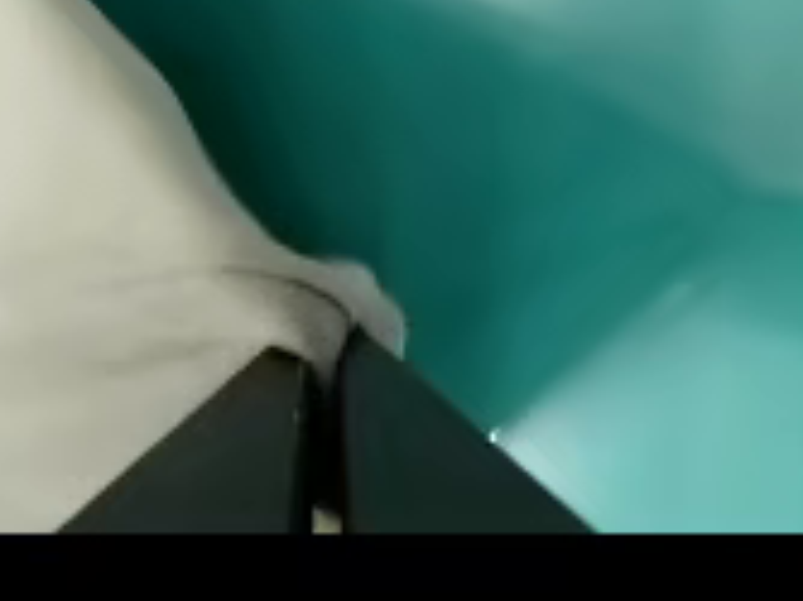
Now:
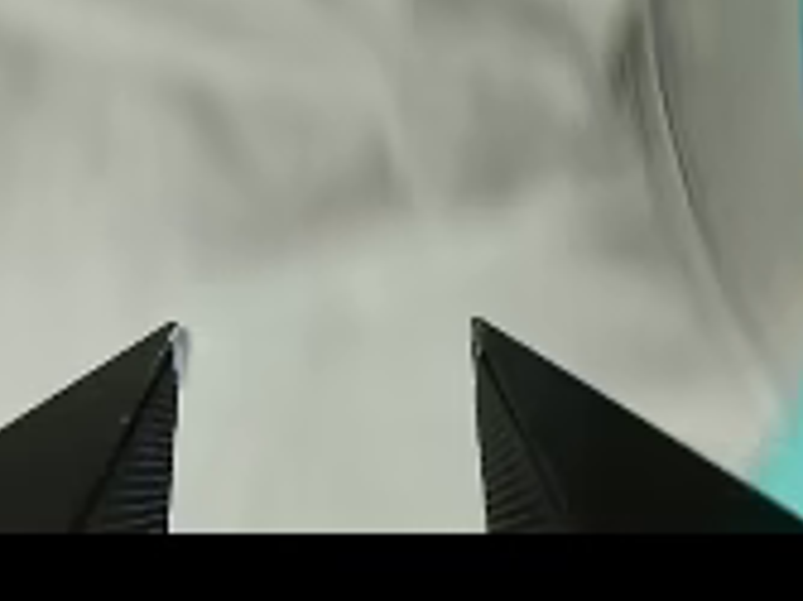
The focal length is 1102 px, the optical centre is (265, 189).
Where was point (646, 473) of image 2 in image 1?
on the gripper
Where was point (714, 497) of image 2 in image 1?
on the gripper
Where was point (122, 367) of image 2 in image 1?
on the gripper
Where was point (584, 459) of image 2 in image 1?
on the gripper
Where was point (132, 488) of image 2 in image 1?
on the gripper
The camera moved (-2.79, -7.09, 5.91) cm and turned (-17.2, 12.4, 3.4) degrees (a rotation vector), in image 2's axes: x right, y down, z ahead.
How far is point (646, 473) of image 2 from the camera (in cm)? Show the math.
Match in image 1: it moves with the camera, so can't triangulate
Estimated depth: about 11.6 cm
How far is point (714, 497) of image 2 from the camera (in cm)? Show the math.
Match in image 1: it moves with the camera, so can't triangulate
Estimated depth: about 11.1 cm
